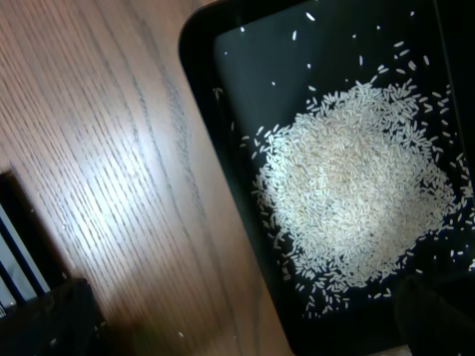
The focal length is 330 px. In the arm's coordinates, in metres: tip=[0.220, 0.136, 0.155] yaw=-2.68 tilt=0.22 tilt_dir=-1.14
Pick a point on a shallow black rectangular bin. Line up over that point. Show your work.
Shallow black rectangular bin: at (451, 29)
Going straight down, the gripper lands at: (239, 174)
Error right in the image ≈ 0.146 m
Error up in the image ≈ 0.104 m
Image right, in the arm's axes = (cos(yaw), sin(yaw)) = (cos(-2.68), sin(-2.68)) = (-0.895, -0.445)
Image up, in the arm's axes = (-sin(yaw), cos(yaw)) = (0.445, -0.895)
Move = error right × image right + error up × image up = 0.146 × (-0.895, -0.445) + 0.104 × (0.445, -0.895) = (-0.084, -0.158) m
New position = tip + move = (0.220, 0.136) + (-0.084, -0.158) = (0.136, -0.022) m
Length of the move = √((-0.084)² + (-0.158)²) = 0.179 m
Lined up already (within 0.02 m)? 0.179 ≥ 0.02, so no
